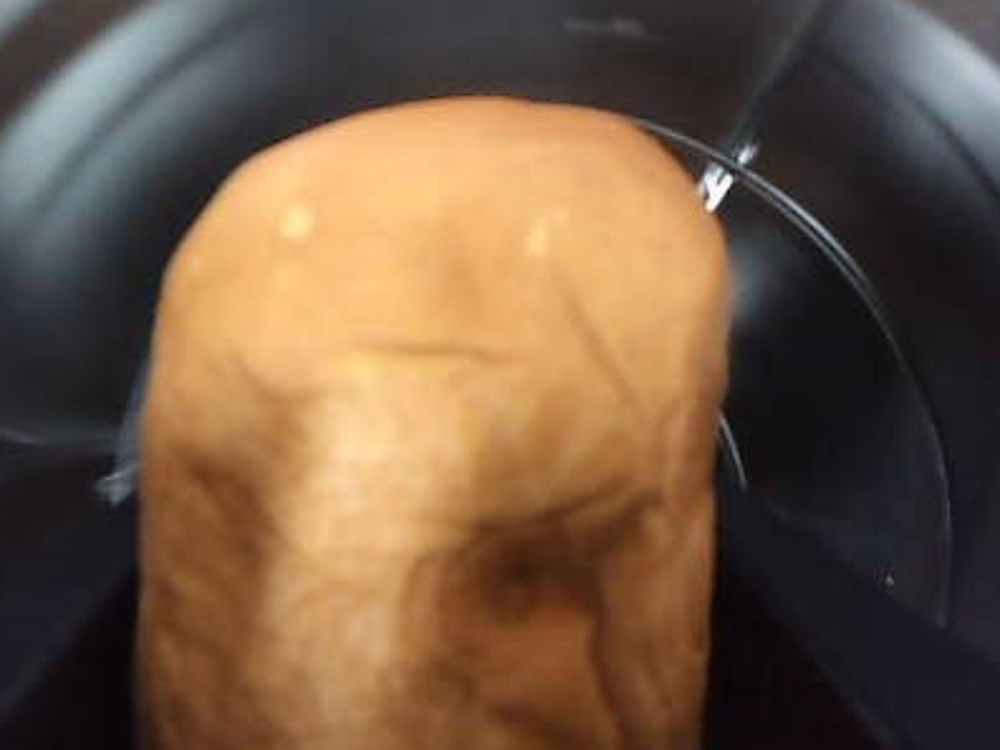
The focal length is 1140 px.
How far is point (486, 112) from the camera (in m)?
0.09
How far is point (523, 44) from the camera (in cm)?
12.3
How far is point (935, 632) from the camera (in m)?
0.08
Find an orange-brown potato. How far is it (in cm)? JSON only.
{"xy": [435, 473], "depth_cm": 7.3}
